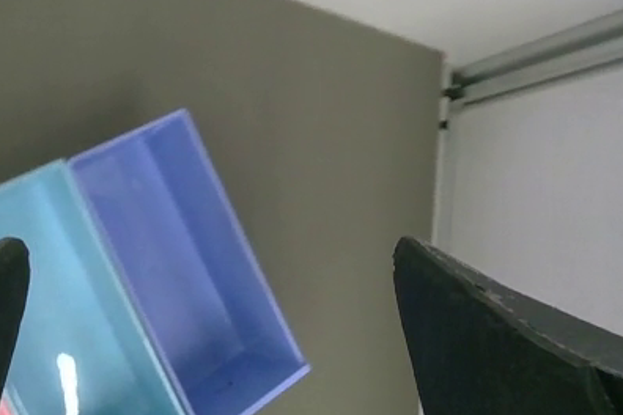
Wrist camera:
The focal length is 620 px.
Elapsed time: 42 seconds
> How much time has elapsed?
The elapsed time is 42 seconds.
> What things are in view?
Two bins, gripper fingers, gray-brown surface, metallic rail
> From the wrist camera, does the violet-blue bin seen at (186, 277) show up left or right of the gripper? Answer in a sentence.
To bring the tool in line with the violet-blue bin seen at (186, 277), nudge it left.
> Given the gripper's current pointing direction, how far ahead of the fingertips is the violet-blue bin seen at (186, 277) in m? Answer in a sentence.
Moving straight along its axis, the tool tip reaches the level of the violet-blue bin seen at (186, 277) after 0.128 metres.
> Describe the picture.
A tilted, slightly blurry view shows a light blue bin and a violet-blue bin side by side on a gray-brown surface, with dark gripper fingers at the edges and a white area with a metallic rail on the right.
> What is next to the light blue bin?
A violet-blue bin is right next to the light blue bin.
